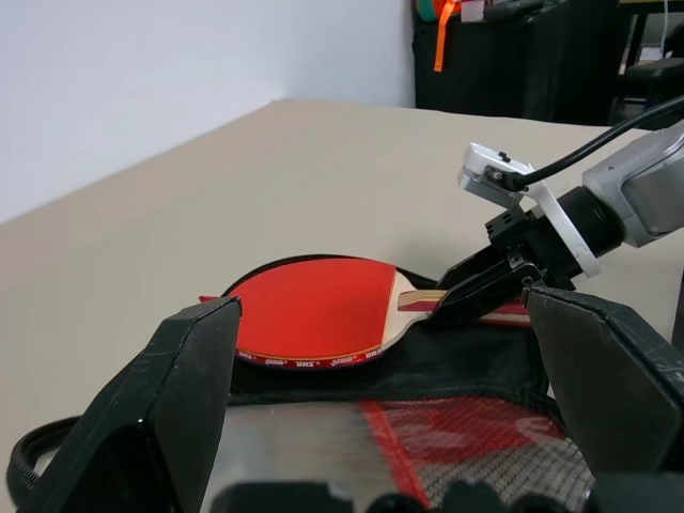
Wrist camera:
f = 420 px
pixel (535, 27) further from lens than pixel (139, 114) Yes
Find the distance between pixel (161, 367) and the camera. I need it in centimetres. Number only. 6.7
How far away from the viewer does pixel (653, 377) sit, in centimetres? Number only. 6.3
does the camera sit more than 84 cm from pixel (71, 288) No
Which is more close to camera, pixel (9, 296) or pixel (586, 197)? pixel (586, 197)
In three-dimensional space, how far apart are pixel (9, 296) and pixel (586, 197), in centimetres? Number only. 49.9
